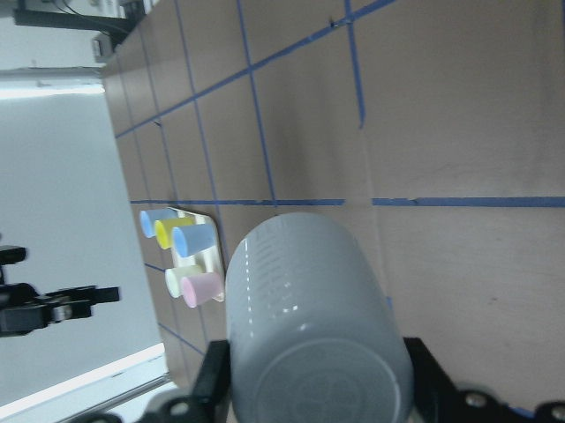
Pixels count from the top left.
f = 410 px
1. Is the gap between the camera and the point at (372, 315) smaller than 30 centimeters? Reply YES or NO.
YES
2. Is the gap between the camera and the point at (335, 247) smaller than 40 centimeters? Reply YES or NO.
YES
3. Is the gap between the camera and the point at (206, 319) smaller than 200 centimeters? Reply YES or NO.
YES
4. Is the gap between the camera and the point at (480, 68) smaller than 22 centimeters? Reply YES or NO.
NO
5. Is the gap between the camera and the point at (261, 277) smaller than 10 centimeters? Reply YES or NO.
NO
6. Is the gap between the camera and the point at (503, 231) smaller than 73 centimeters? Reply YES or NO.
YES
